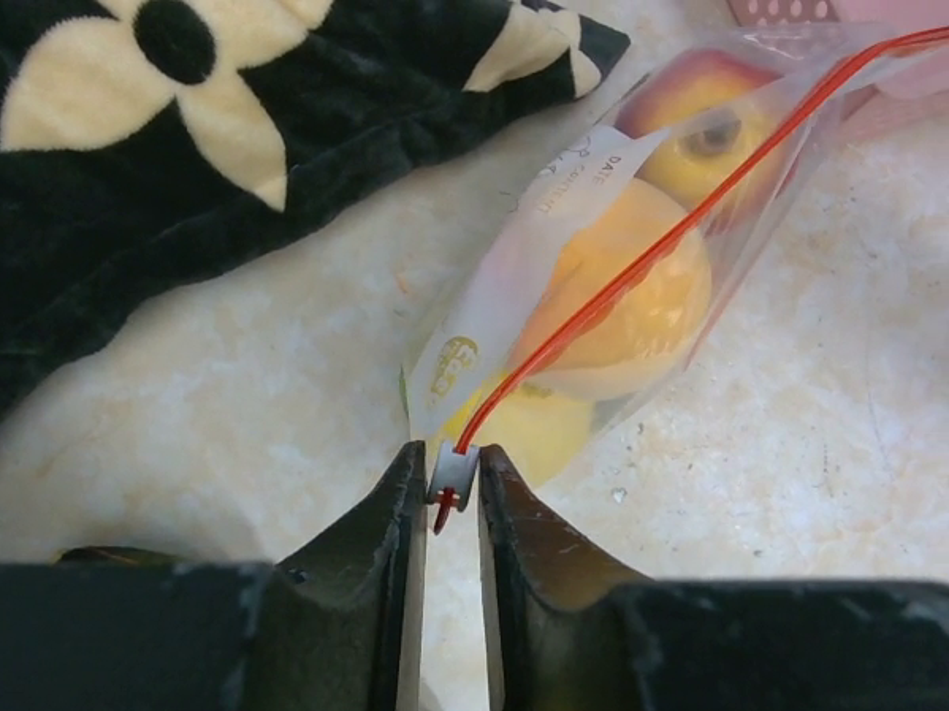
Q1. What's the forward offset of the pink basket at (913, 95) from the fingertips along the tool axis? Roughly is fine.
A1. 253 mm

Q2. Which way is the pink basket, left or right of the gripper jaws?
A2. right

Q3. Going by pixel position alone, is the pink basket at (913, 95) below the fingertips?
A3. no

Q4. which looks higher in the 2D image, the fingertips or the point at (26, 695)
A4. the fingertips

